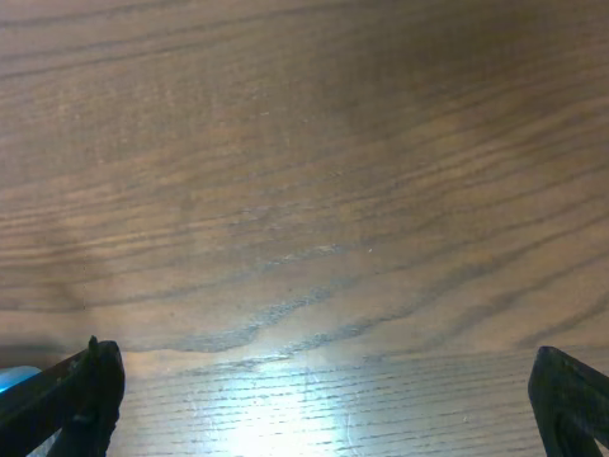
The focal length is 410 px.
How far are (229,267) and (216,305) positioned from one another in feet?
0.077

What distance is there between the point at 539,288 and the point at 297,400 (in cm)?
14.3

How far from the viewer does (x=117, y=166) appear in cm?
25.2

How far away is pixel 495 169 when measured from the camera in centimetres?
20.5

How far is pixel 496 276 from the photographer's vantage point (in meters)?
0.206

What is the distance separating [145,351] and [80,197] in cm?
10.1

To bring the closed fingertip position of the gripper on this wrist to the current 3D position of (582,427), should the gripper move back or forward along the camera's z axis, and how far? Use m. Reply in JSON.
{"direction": "back", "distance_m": 0.020}

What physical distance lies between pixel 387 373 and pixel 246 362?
8.0cm

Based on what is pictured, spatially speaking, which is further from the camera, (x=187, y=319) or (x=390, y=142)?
(x=187, y=319)

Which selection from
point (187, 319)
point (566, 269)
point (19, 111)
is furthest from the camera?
point (19, 111)

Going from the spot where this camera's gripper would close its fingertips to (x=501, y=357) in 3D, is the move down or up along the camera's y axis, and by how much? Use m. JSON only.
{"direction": "down", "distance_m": 0.032}

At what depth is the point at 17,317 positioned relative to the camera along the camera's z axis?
0.886ft

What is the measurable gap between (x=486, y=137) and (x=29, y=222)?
0.905ft

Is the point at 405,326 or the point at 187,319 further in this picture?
the point at 187,319

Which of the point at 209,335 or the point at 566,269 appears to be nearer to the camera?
the point at 566,269

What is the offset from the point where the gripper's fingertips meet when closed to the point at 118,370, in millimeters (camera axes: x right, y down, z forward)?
(-48, -2, 3)

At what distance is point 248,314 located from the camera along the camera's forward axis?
23.6 cm

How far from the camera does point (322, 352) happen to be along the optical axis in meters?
0.227

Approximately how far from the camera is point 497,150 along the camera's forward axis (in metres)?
0.205

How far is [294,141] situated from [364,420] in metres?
0.158

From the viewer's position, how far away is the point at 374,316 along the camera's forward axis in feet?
0.723

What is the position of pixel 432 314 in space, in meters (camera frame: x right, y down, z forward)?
(0.067, 0.045, 0.214)

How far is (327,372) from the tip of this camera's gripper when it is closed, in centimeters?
14.0

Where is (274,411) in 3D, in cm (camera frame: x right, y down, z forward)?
(-1.7, 10.4, 23.4)

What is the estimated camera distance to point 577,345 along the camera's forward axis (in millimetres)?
199

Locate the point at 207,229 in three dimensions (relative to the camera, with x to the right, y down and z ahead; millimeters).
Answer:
(-55, 0, 240)

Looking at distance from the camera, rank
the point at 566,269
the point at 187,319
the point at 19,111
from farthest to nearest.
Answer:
the point at 19,111
the point at 187,319
the point at 566,269
